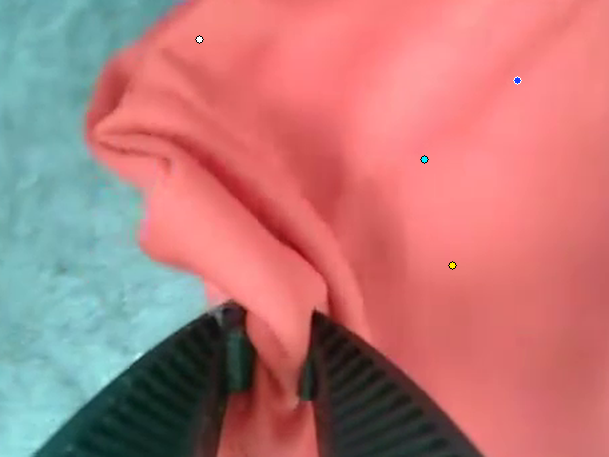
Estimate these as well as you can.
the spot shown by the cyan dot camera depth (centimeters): 15
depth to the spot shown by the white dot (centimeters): 13
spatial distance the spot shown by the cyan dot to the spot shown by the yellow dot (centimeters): 3
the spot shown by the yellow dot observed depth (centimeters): 16
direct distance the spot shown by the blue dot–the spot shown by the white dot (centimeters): 7
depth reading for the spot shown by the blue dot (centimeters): 14
